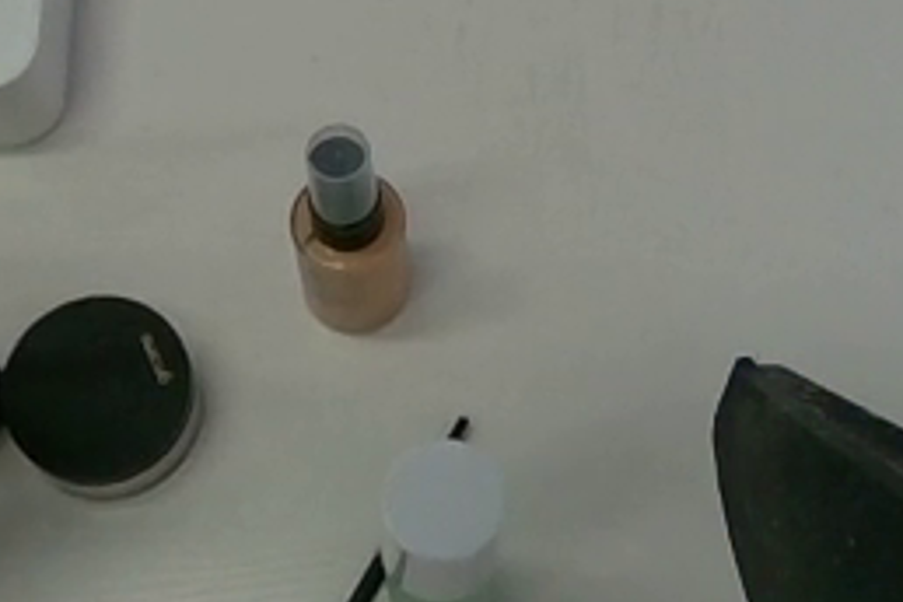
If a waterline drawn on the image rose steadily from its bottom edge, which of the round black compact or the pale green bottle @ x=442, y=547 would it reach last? the round black compact
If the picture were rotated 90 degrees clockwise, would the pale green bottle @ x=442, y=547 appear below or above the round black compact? below
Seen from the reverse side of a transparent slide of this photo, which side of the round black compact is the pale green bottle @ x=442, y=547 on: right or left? left
